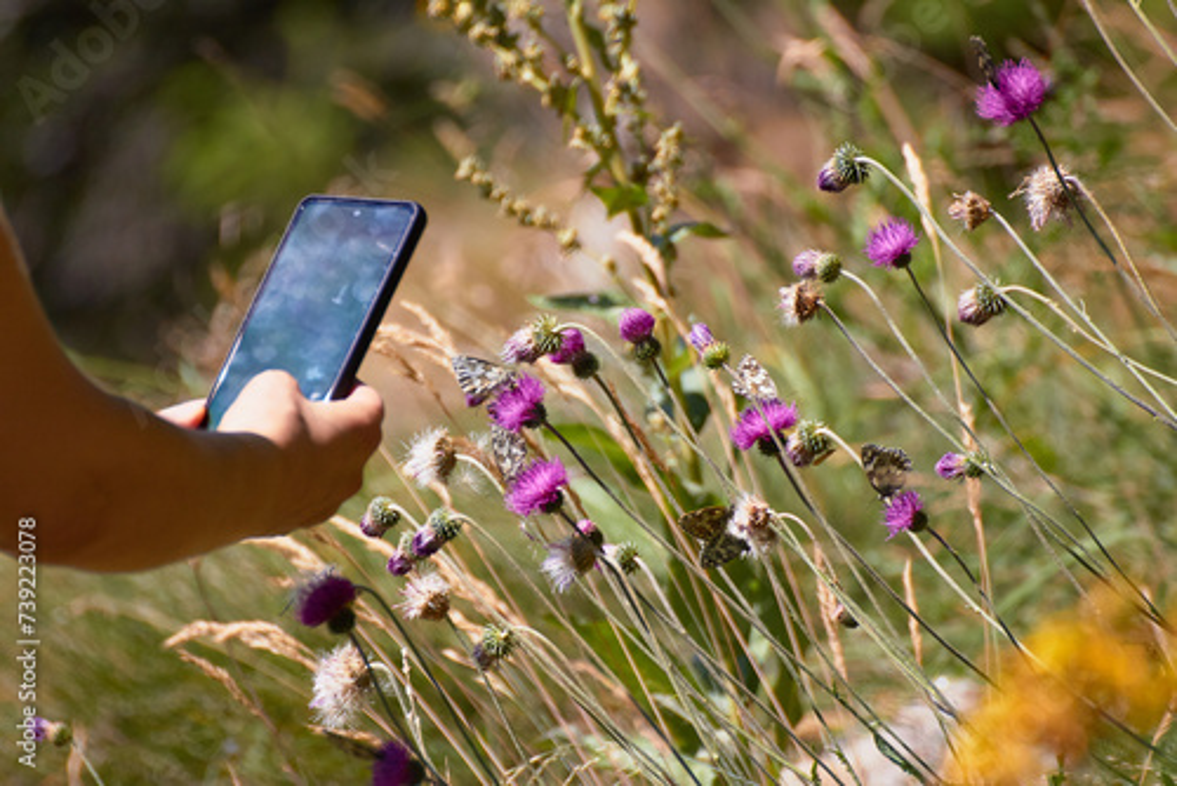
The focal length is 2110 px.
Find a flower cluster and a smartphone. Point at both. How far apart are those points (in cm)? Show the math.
Flower cluster: pixel (763, 427), depth ≈ 104.6 cm
Smartphone: pixel (321, 297), depth ≈ 107.9 cm
Offset across the image ≈ 23.3 cm
Depth offset = 107.9 - 104.6 = 3.3 cm
Distance = √(offset across the image² + depth offset²) = √(23.3² + 3.3²) = 23.5 cm
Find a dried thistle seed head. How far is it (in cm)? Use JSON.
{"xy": [340, 688], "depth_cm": 104.3}
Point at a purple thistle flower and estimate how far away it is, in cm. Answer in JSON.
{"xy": [1013, 92], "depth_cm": 99.7}
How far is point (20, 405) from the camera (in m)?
0.837
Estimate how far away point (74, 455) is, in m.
0.853
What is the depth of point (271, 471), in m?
0.935
